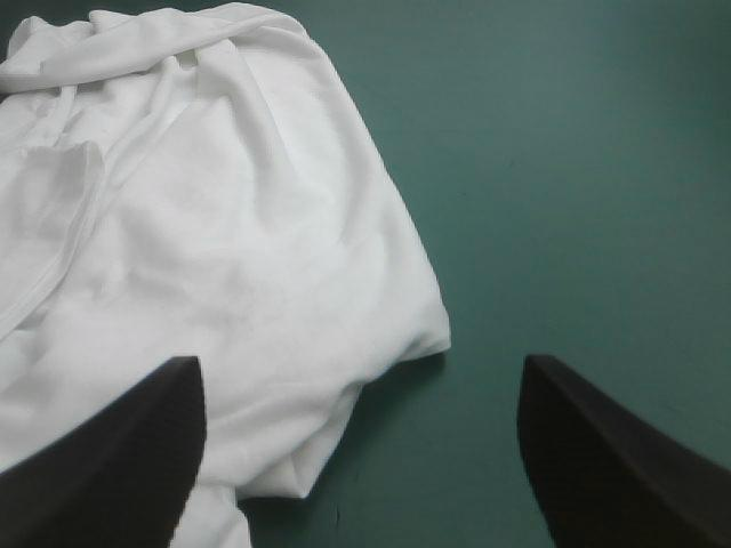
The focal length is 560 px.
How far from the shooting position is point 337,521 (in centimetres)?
20.3

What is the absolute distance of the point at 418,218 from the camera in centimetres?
32.1

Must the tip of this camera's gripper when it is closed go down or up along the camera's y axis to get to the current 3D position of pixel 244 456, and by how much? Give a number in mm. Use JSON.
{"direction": "down", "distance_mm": 42}

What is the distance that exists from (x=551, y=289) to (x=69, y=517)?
0.849 ft

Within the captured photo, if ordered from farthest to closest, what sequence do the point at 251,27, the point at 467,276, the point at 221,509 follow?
the point at 251,27, the point at 467,276, the point at 221,509

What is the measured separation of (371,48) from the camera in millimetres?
466

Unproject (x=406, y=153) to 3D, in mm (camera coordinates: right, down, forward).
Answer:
(29, -60, 366)

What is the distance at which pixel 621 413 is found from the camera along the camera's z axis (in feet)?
0.301

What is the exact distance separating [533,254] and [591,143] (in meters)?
0.129

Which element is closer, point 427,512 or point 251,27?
point 427,512

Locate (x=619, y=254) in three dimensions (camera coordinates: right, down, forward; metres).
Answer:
(0.142, 0.004, 0.313)

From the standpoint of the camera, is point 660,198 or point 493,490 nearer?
point 493,490

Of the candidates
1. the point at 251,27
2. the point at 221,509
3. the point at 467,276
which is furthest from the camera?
the point at 251,27

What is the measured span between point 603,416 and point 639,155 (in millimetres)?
340

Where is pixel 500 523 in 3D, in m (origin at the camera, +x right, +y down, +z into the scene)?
(0.051, 0.101, 0.207)

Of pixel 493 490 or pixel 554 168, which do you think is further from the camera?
pixel 554 168

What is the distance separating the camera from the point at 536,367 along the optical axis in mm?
109

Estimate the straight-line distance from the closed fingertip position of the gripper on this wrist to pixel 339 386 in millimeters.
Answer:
97

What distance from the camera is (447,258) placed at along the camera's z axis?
0.300m

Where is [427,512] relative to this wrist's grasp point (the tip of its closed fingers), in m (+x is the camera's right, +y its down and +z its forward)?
(0.023, 0.066, 0.088)

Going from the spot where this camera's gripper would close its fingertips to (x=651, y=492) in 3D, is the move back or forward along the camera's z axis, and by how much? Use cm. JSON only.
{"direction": "back", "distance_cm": 4.9}

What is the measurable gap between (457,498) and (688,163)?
0.289m

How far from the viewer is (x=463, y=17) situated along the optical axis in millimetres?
522

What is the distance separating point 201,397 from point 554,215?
26.6 centimetres

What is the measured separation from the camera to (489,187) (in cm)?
34.7

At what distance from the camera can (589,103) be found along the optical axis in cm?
42.8

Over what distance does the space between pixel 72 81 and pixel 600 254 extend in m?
0.335
